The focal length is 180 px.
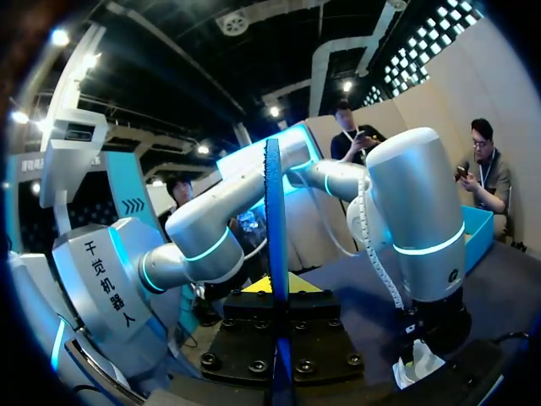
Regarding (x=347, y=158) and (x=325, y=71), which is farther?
(x=325, y=71)

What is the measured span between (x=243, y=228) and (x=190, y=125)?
3942 mm

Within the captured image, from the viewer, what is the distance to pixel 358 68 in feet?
12.815

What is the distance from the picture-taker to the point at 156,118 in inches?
127.41

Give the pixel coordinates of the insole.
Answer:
(275, 220)

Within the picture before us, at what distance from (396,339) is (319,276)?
1.937 feet

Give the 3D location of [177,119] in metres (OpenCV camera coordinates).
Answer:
(-2.831, -2.369, 3.736)

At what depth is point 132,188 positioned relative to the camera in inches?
71.41

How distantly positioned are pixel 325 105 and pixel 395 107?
13.270 feet

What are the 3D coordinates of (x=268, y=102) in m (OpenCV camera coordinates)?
(-0.440, -3.228, 4.778)

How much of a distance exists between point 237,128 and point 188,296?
16.679 ft

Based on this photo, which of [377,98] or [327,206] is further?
[377,98]

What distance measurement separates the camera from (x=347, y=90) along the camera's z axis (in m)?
4.742

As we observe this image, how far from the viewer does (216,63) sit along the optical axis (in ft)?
8.873

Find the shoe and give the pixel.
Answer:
(418, 363)

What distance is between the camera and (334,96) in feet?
16.124

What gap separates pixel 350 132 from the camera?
1476 millimetres

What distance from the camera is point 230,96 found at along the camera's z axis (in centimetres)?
391.7

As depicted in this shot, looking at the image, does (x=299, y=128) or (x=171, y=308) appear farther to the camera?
(x=299, y=128)
